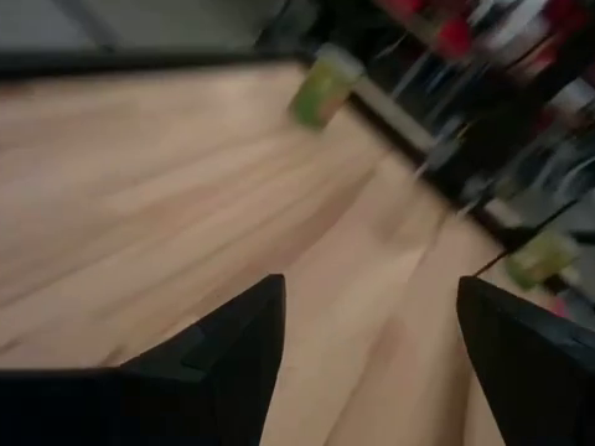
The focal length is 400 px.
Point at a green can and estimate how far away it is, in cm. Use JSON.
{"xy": [336, 69], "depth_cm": 56.2}
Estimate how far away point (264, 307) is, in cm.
8.3
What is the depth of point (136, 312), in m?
0.275
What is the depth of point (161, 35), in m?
2.283
